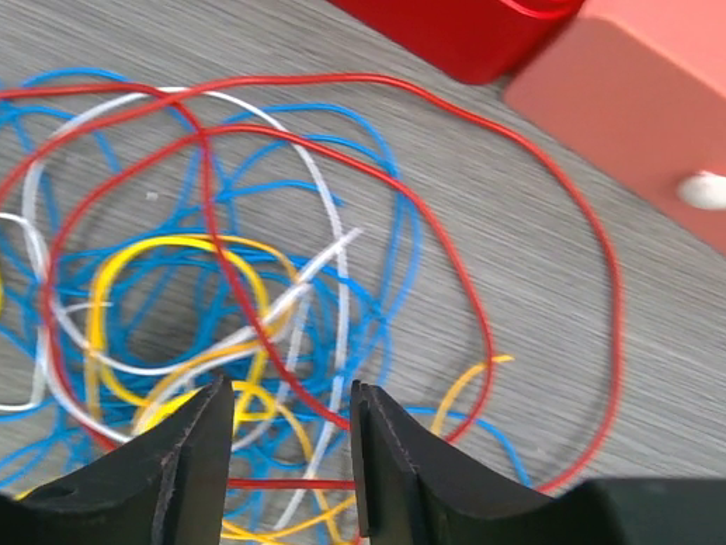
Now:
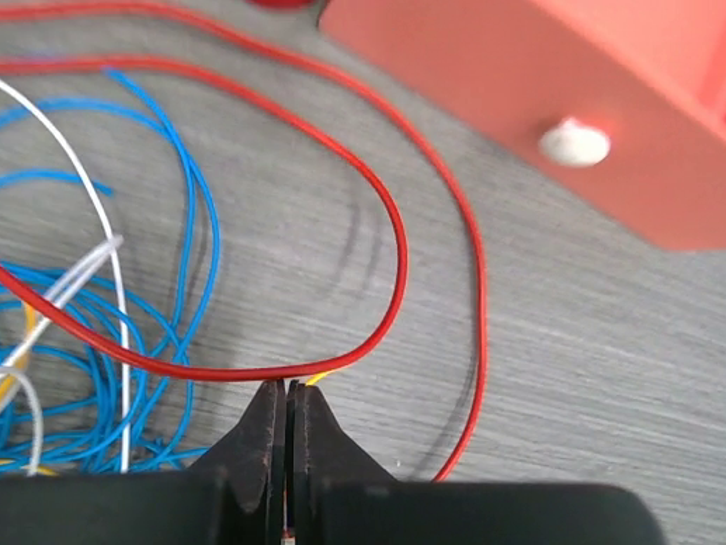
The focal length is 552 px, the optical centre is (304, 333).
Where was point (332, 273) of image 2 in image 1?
[497, 283]
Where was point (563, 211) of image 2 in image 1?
[692, 254]
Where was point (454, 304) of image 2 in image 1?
[595, 320]
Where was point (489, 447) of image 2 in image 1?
[621, 450]
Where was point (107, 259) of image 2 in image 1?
[332, 251]
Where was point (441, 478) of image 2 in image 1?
[578, 471]
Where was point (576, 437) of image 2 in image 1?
[702, 455]
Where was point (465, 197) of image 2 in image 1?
[608, 234]
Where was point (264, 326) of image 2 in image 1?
[442, 318]
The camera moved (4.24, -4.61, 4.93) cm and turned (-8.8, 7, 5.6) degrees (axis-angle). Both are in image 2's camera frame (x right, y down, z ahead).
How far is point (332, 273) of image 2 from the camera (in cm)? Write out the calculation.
Match in image 1: (497, 283)
Lens distortion: small
Corrected for the turn = (497, 283) rotated by (8.8, -7, -5.6) degrees = (419, 183)
Disparity in y = 183 - 273 = -90 px
Pixels from centre = 183 - 333 = -150 px
Depth = (focal length * move down - pixels from centre * move ahead) / disparity = (552 * (-4.61) - (-150) * 4.93) / (-90) = (-2544.72 - (-739.5)) / (-90) = -1805.22 / (-90) = 20.1 cm
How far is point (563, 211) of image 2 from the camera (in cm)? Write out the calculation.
Match in image 1: (692, 254)
Lens distortion: small
Corrected for the turn = (692, 254) rotated by (8.8, -7, -5.6) degrees = (598, 141)
Disparity in y = 141 - 211 = -70 px
Pixels from centre = 141 - 333 = -192 px
Depth = (focal length * move down - pixels from centre * move ahead) / disparity = (552 * (-4.61) - (-192) * 4.93) / (-70) = (-2544.72 - (-946.56)) / (-70) = -1598.16 / (-70) = 22.8 cm
